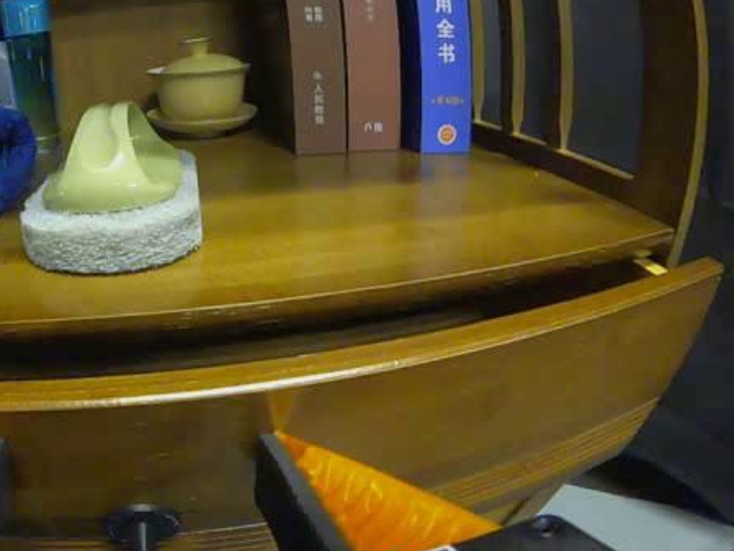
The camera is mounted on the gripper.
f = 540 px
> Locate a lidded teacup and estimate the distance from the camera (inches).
(198, 84), 13.4 in
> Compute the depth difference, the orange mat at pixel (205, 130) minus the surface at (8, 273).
This photo doesn't show any orange mat.
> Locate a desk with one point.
(383, 237)
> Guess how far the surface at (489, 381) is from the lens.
Estimated at 6.0 in.
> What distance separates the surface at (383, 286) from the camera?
Approximately 7.1 in.
